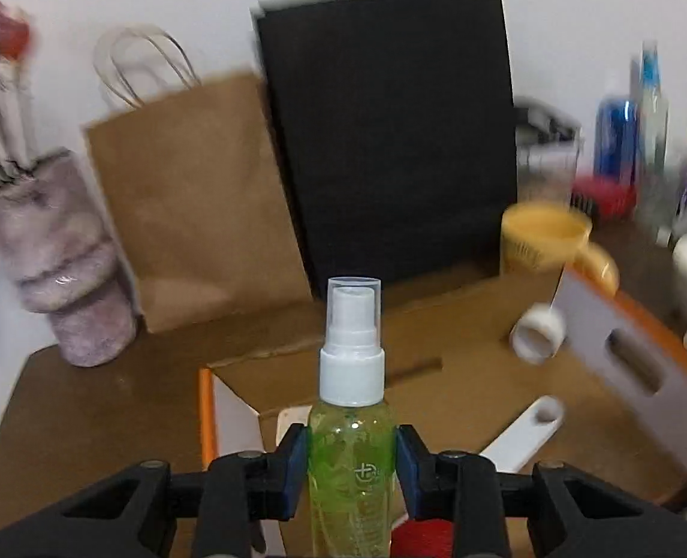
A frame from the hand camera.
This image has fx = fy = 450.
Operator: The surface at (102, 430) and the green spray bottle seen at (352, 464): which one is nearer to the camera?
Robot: The green spray bottle seen at (352, 464)
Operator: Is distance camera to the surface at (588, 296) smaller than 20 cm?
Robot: No
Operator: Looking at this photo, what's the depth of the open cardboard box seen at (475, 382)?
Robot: 36.5 cm
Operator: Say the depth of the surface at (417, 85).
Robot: 42.4 cm
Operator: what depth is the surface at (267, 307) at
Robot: 51.7 cm
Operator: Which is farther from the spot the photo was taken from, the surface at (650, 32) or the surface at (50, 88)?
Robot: The surface at (650, 32)
